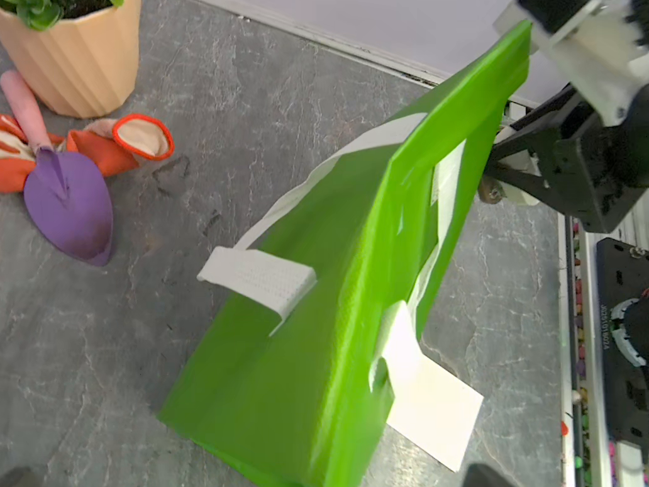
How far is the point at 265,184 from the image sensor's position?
17.05 inches

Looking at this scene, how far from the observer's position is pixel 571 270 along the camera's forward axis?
50.3 cm

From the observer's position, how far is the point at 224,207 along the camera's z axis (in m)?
0.41

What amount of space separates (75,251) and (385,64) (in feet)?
1.41

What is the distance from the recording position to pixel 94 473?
0.933ft

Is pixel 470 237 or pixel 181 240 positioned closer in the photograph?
pixel 181 240

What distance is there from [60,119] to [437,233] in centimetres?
37.4

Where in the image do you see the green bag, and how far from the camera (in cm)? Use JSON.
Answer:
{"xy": [284, 377], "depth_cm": 15.9}

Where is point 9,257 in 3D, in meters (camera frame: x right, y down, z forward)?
(-0.274, 0.011, 0.323)

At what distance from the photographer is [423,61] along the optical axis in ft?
1.95

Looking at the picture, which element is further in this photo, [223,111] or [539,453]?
[223,111]

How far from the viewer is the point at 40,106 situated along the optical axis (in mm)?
390

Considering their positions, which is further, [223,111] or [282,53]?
[282,53]

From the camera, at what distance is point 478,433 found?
1.296 ft

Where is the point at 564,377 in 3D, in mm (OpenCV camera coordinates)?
(216, 118, 446)

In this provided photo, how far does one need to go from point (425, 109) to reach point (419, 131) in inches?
0.89

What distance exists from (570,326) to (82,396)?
45.8cm

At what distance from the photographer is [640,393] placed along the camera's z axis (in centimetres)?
44.9
